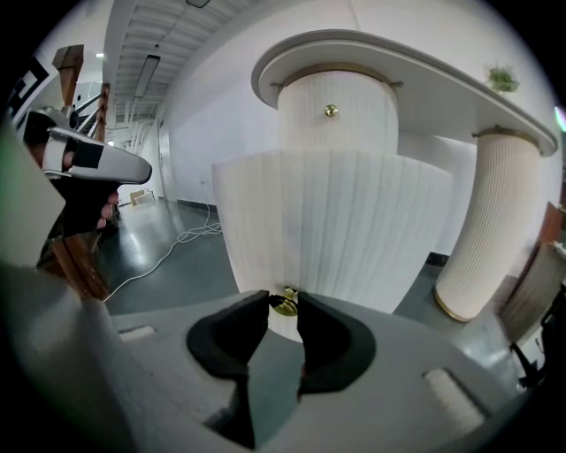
Find the depth of the surface at 352,113.
Options: 34.3 cm | 20.8 cm
=> 20.8 cm
Find the depth of the surface at 179,155.
Options: 86.9 cm | 169.5 cm | 330.9 cm
=> 169.5 cm
Find the depth of the surface at 269,138.
Options: 88.3 cm | 189.9 cm
=> 88.3 cm
Find the depth of the surface at 349,122.
Options: 35.6 cm | 58.2 cm | 21.7 cm | 13.3 cm
=> 21.7 cm
Find the depth of the surface at 317,104.
Options: 15.2 cm | 22.9 cm | 51.6 cm | 34.3 cm
=> 22.9 cm
Find the depth of the surface at 227,144.
Options: 23.4 cm | 50.8 cm | 110.4 cm | 10.8 cm
=> 110.4 cm
From the surface at 227,144, how far is the surface at 352,113?
Options: 73.8 cm | 124.4 cm
=> 124.4 cm
please estimate depth for the surface at 232,130
Options: 102.3 cm | 59.0 cm
=> 102.3 cm
